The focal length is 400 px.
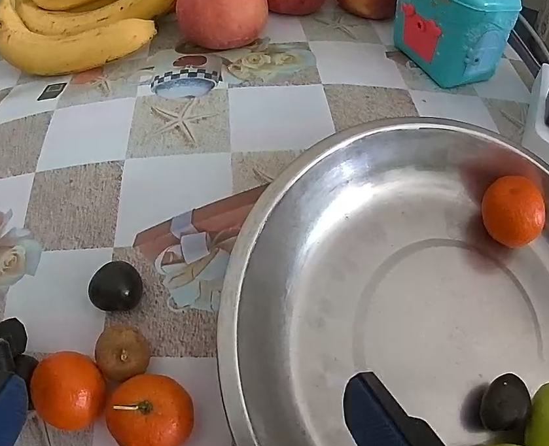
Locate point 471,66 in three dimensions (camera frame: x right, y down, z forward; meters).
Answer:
(0.154, -0.118, 0.263)

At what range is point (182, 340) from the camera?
183 mm

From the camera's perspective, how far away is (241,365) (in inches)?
5.82

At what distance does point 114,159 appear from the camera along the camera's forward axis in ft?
0.785

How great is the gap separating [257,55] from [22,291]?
23.9 centimetres

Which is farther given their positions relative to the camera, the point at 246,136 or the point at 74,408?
the point at 246,136

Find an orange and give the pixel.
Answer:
[513, 210]

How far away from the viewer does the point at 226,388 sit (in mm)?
141

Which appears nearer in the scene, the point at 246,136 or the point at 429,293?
the point at 429,293

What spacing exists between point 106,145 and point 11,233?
0.086 meters

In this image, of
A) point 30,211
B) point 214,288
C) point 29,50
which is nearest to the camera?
point 214,288

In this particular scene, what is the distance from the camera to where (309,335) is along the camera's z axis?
0.184 metres

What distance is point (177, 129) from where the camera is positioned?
25.3 centimetres

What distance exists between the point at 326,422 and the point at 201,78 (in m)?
0.240

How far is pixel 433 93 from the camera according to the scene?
0.918 ft

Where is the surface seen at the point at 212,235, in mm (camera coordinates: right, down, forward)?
(-33, 7, 212)

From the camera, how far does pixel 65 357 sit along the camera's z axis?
15.0 cm

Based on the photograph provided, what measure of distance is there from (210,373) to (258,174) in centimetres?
11.6
